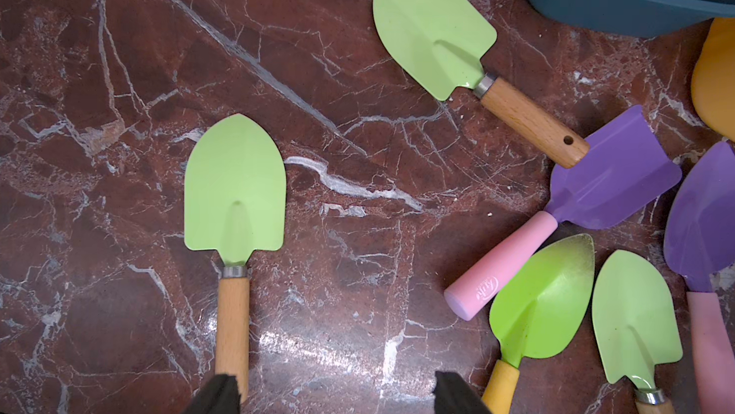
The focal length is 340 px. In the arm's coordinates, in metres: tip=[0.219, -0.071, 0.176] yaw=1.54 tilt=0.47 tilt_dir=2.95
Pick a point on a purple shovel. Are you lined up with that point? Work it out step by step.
Purple shovel: pixel (706, 230)
Where the gripper would land: (316, 268)
Offset right in the image ≈ 0.321 m
Offset up in the image ≈ 0.026 m
Image right, in the arm's axes = (cos(yaw), sin(yaw)) = (cos(1.54), sin(1.54)) = (0.031, 1.000)
Image up, in the arm's axes = (-sin(yaw), cos(yaw)) = (-1.000, 0.031)
Move = offset right · image right + offset up · image up = 0.321 · (0.031, 1.000) + 0.026 · (-1.000, 0.031) = (-0.016, 0.322) m
Goal = tip + move = (0.219, -0.071) + (-0.016, 0.322) = (0.203, 0.251) m
Length of the move = √((-0.016)² + 0.322²) = 0.322 m
Lined up (within 0.02 m)? 0.322 ≥ 0.02, so no
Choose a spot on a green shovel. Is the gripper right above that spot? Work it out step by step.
Green shovel: pixel (437, 37)
Where the gripper would land: (316, 268)
Offset right in the image ≈ 0.094 m
Offset up in the image ≈ 0.169 m
Image right, in the arm's axes = (cos(yaw), sin(yaw)) = (cos(1.54), sin(1.54)) = (0.031, 1.000)
Image up, in the arm's axes = (-sin(yaw), cos(yaw)) = (-1.000, 0.031)
Move = offset right · image right + offset up · image up = 0.094 · (0.031, 1.000) + 0.169 · (-1.000, 0.031) = (-0.166, 0.099) m
Goal = tip + move = (0.219, -0.071) + (-0.166, 0.099) = (0.053, 0.028) m
Length of the move = √((-0.166)² + 0.099²) = 0.193 m
Lined up (within 0.02 m)? 0.193 ≥ 0.02, so no
